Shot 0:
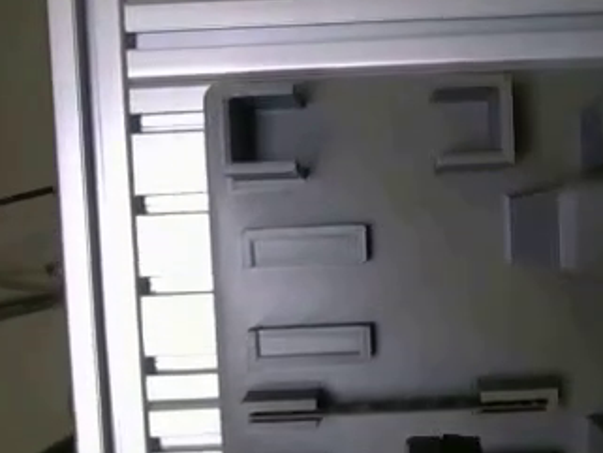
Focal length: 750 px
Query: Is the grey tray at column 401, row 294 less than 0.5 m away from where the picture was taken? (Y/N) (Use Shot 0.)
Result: Y
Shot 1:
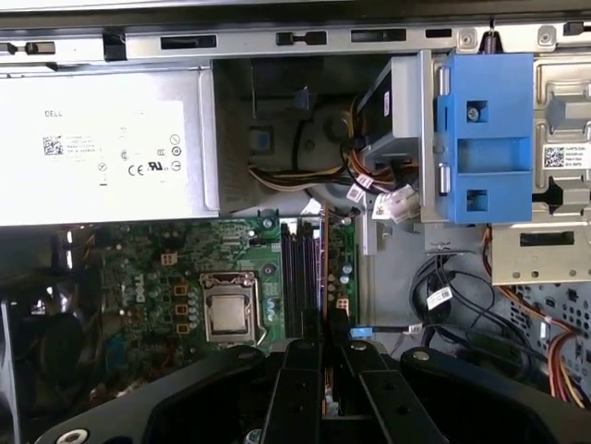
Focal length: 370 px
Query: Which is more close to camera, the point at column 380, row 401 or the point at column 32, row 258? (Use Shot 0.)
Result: the point at column 380, row 401
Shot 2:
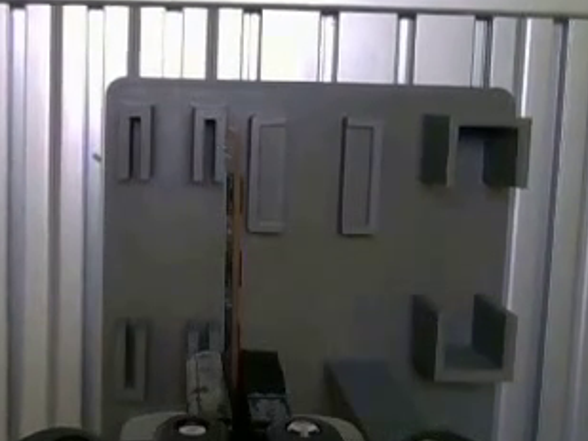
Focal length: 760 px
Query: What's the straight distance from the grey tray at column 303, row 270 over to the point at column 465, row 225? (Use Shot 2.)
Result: 0.086 m
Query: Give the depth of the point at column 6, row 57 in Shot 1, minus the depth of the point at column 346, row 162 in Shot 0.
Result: -0.179 m
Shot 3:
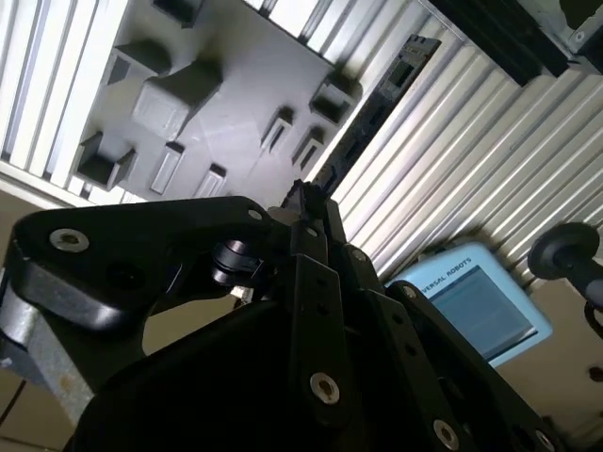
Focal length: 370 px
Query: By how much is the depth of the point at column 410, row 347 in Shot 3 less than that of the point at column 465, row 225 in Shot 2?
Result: 0.323 m
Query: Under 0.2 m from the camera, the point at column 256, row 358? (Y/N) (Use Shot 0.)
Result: N
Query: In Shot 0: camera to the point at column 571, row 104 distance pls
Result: 0.345 m
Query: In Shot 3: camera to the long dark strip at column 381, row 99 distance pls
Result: 0.144 m
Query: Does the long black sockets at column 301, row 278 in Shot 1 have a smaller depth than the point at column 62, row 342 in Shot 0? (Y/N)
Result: Y
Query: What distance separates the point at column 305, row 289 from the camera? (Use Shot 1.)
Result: 0.335 m
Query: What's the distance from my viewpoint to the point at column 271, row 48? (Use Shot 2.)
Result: 0.382 m
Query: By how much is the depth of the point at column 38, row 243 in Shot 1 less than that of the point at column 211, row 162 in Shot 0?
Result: 0.104 m
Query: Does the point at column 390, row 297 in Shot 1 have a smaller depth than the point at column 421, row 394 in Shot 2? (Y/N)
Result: Y
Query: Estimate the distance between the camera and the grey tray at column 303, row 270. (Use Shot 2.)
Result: 0.394 m
